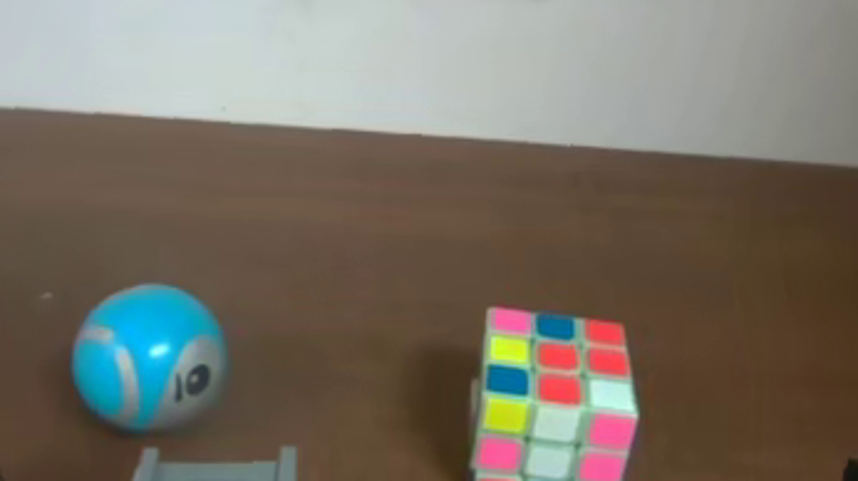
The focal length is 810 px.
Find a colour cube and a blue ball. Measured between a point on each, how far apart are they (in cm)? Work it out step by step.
Colour cube: at (551, 388), depth ≈ 29.3 cm
Blue ball: at (150, 363), depth ≈ 30.6 cm
Difference across the image ≈ 15.1 cm
Depth difference = 30.6 - 29.3 = 1.3 cm
Distance = sqrt(difference across the image^2 + depth difference^2) = sqrt(15.1^2 + 1.3^2) = 15.2 cm
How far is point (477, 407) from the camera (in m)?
0.307
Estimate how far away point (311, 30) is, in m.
0.593
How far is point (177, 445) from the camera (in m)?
0.333
